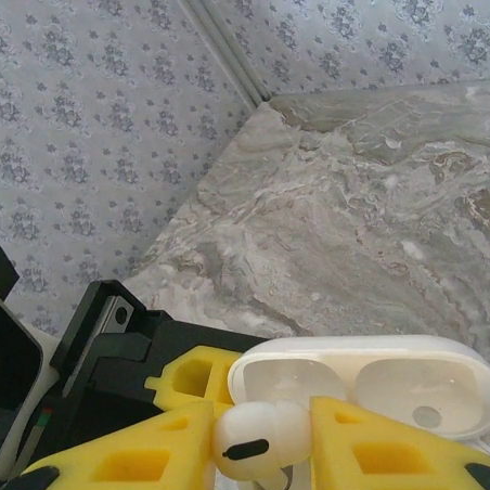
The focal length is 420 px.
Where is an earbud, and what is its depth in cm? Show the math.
Position in the image: (261, 438)
Edges: (260, 402), (263, 478)
Size in pixels = sqrt((263 - 260)**2 + (478 - 402)**2) = 76 px
Physical size ~ 1.5 cm
Depth = focal length * physical size / size in pixels = 420 * 1.5 / 76 = 8.3 cm
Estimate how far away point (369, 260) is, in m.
0.462
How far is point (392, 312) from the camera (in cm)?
41.0
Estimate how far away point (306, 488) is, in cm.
10.1
